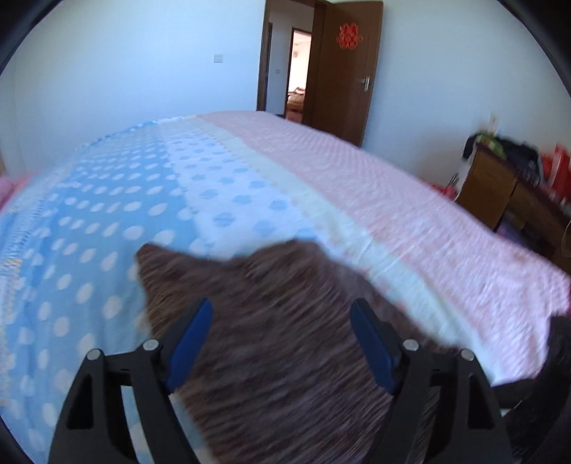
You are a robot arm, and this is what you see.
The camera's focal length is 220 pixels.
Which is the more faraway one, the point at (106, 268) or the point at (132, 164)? point at (132, 164)
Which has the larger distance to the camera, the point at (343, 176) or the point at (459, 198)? point at (459, 198)
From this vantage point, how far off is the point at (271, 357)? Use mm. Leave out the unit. 157
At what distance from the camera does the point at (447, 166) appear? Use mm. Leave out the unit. 1387
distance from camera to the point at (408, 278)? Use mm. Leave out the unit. 254
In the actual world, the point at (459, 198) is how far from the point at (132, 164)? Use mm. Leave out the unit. 1642
